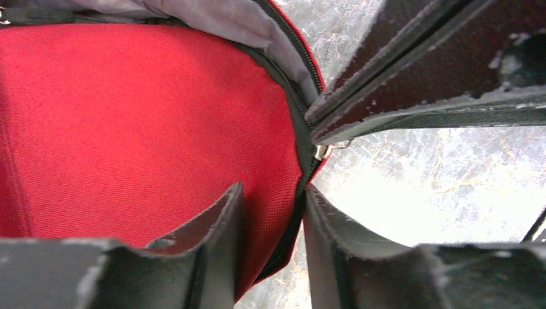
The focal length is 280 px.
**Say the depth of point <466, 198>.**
I'd estimate 26.5 cm.

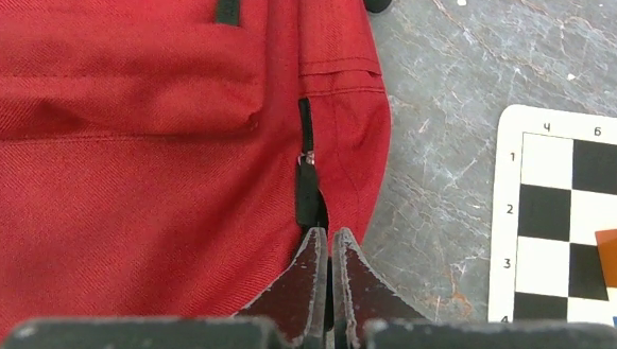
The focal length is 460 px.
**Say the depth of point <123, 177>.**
I'd estimate 22.0 cm.

